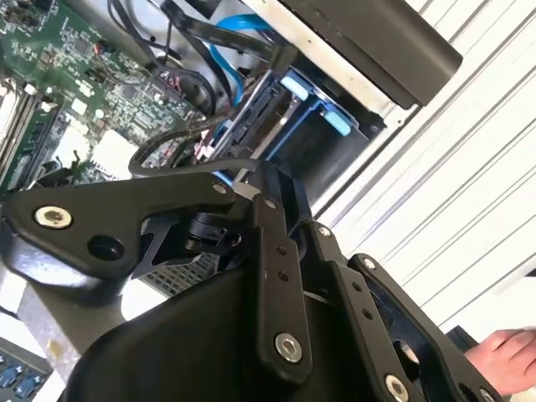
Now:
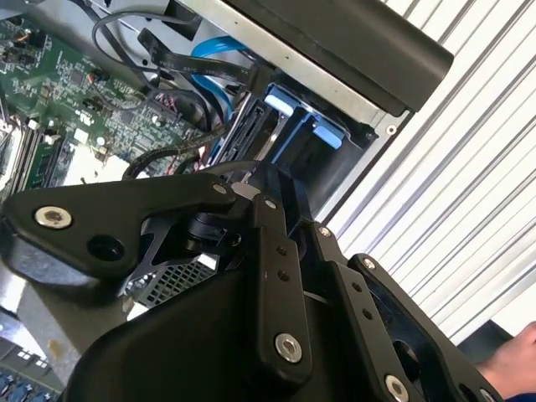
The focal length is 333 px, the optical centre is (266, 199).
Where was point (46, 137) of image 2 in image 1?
[42, 104]
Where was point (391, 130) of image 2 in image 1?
[399, 121]
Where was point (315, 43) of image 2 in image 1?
[337, 30]
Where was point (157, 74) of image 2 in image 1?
[164, 52]
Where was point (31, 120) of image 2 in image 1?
[28, 84]
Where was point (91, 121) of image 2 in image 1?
[91, 93]
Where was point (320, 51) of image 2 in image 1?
[341, 38]
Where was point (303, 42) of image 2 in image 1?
[326, 28]
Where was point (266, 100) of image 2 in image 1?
[283, 81]
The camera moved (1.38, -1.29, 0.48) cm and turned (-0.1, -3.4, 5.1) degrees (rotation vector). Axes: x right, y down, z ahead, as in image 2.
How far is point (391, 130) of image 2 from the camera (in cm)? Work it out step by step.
Match in image 1: (399, 121)
Lens distortion: small
Without the rotation = (399, 121) rotated by (0.1, 3.4, -5.1) degrees = (415, 106)
Shift in x = 415 − 391 = 24 px
Pixels from centre = 415 − 266 = 149 px
Depth = (focal length × move right − pixels from centre × move ahead) ÷ shift = (333 × 1.38 − 149 × 0.48) ÷ 24 = (459.54 − 71.52) ÷ 24 = 388.02 ÷ 24 = 16.2 cm
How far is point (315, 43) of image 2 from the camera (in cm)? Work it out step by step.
Match in image 1: (337, 30)
Lens distortion: small
Without the rotation = (337, 30) rotated by (0.1, 3.4, -5.1) degrees = (342, 20)
Shift in x = 342 − 315 = 27 px
Pixels from centre = 342 − 266 = 76 px
Depth = (focal length × move right − pixels from centre × move ahead) ÷ shift = (333 × 1.38 − 76 × 0.48) ÷ 27 = (459.54 − 36.48) ÷ 27 = 423.06 ÷ 27 = 15.7 cm
